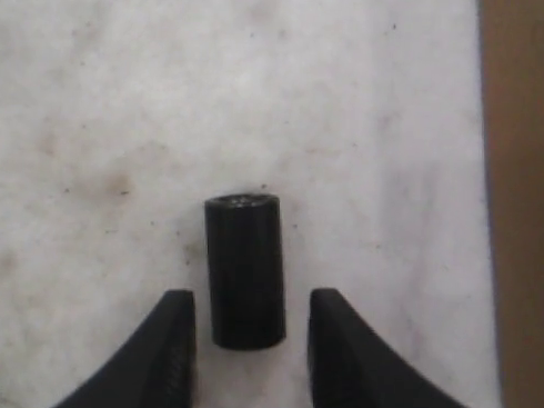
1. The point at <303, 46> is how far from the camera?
0.134 m or so.
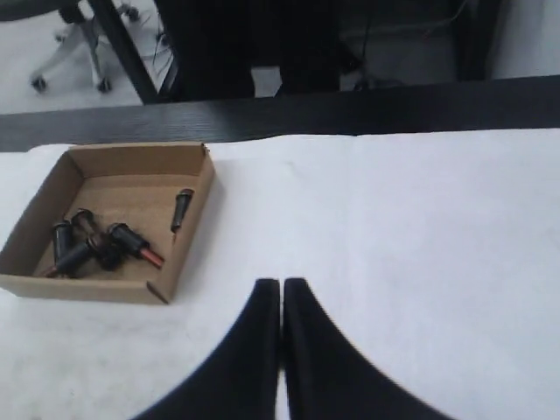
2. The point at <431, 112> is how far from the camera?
0.436 m or so.
